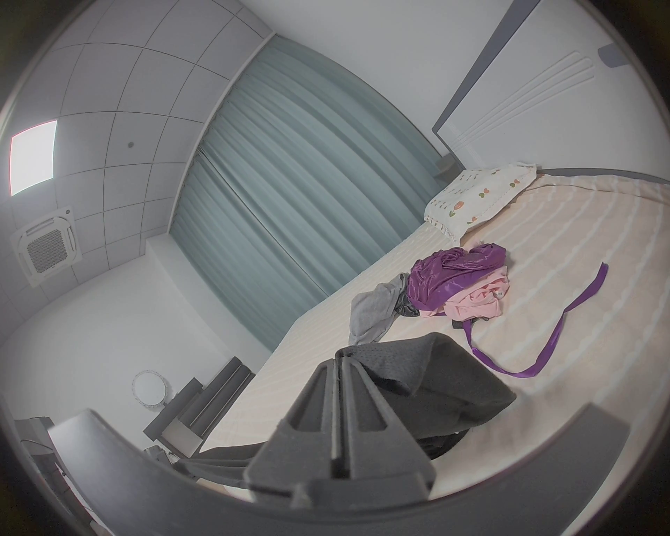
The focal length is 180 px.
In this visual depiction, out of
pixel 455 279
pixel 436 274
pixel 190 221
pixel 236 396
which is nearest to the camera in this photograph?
pixel 455 279

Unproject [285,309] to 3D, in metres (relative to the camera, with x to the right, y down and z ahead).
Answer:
(-0.631, 0.529, 2.240)

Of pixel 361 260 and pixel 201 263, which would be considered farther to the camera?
pixel 201 263

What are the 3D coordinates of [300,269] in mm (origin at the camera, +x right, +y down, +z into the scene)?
(-370, 17, 1948)

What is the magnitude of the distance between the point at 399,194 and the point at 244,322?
2.771 metres

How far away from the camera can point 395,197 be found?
1.439 meters

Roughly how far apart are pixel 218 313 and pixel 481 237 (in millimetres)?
3142

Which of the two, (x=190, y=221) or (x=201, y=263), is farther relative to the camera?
(x=201, y=263)

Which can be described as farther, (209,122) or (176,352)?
(176,352)

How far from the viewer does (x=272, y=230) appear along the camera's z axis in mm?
1861

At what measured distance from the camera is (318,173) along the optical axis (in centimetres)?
152.1

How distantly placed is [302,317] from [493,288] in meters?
1.644

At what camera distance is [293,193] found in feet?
5.419

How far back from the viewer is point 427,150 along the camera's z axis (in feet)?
4.020

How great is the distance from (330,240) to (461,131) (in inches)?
53.04

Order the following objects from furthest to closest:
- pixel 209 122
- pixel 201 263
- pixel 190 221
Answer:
1. pixel 201 263
2. pixel 190 221
3. pixel 209 122

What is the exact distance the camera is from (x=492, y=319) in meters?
0.278

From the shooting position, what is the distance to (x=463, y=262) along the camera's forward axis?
0.373 meters

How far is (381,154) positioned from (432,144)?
1.430ft

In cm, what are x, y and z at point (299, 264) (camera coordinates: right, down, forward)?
(-37.6, -4.3, 192.2)

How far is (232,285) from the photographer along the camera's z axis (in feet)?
7.790

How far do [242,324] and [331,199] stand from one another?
7.766ft

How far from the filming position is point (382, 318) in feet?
1.811
